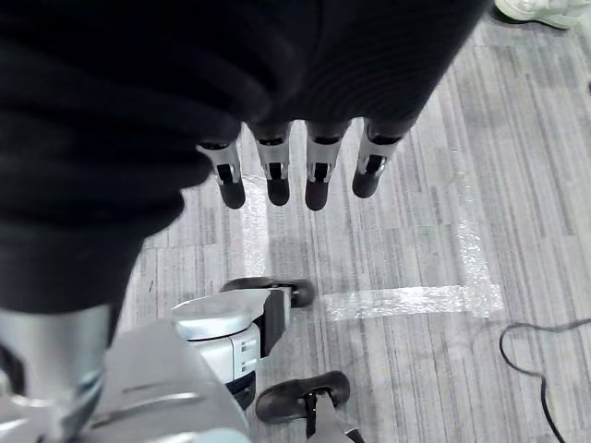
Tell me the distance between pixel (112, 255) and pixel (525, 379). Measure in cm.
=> Somewhere around 83.7 centimeters.
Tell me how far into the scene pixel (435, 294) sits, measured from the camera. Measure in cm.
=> 63.1 centimeters, roughly.
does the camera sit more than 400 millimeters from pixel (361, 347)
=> yes
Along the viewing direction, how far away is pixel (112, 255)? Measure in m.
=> 0.095 meters or so.
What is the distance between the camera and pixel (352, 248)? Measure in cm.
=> Approximately 64.0 centimeters.
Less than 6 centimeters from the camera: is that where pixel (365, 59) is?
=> no
